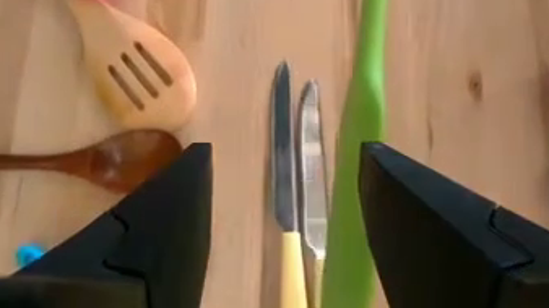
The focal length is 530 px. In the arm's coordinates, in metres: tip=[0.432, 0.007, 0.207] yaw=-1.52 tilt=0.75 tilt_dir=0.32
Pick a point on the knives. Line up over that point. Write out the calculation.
Knives: at (291, 182)
Going straight down, the gripper lands at: (354, 238)
Gap right in the image ~ -0.034 m
Gap up in the image ~ 0.032 m
Image right, in the arm's axes = (cos(yaw), sin(yaw)) = (cos(-1.52), sin(-1.52)) = (0.051, -0.999)
Image up, in the arm's axes = (-sin(yaw), cos(yaw)) = (0.999, 0.051)
Move = gap right * image right + gap up * image up = -0.034 * (0.051, -0.999) + 0.032 * (0.999, 0.051) = (0.030, 0.036) m
Target = tip + move = (0.432, 0.007) + (0.030, 0.036) = (0.462, 0.043) m
Length of the move = sqrt(0.030**2 + 0.036**2) = 0.047 m
Lined up to begin with (within 0.02 m)? 0.047 >= 0.02, so no
